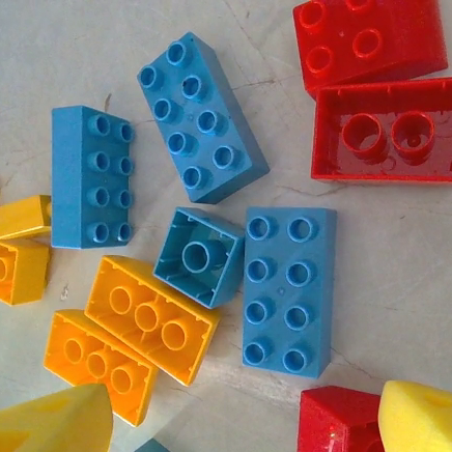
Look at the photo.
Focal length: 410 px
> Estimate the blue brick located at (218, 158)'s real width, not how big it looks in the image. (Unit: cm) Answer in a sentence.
The physical width of the blue brick located at (218, 158) comes out to 3.5 cm.
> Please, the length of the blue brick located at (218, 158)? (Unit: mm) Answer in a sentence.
The real-world length of the blue brick located at (218, 158) comes to approximately 63 mm.
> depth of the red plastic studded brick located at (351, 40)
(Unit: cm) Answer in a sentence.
Relative to the camera, the red plastic studded brick located at (351, 40) sits at a depth of 13.8 cm.
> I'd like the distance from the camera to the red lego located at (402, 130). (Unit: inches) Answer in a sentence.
Along the camera's viewing axis, the red lego located at (402, 130) is 5.4 in out.
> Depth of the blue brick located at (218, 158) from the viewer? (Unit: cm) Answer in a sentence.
Looking through the camera, the blue brick located at (218, 158) is about 15.9 cm away.
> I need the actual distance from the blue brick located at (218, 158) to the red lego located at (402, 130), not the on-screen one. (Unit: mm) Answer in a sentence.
Measured point to point, the blue brick located at (218, 158) and the red lego located at (402, 130) are 67 mm apart.
